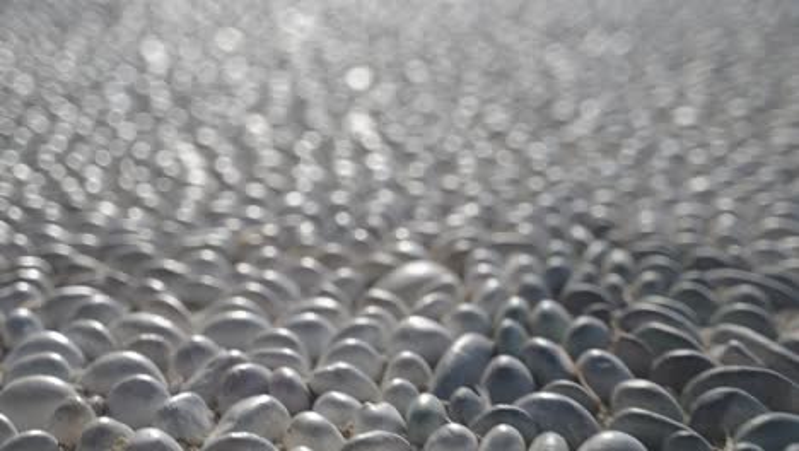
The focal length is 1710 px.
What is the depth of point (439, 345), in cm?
113.9
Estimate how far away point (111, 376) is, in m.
1.06
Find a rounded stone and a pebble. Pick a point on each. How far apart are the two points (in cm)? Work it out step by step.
Rounded stone: pixel (256, 419), depth ≈ 100.9 cm
Pebble: pixel (646, 398), depth ≈ 104.5 cm
Offset in the image plane ≈ 23.5 cm
Depth offset = 104.5 - 100.9 = 3.6 cm
Straight-line distance = sqrt(offset in the image plane^2 + depth offset^2) = sqrt(23.5^2 + 3.6^2) = 23.8 cm
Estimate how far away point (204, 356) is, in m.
1.11
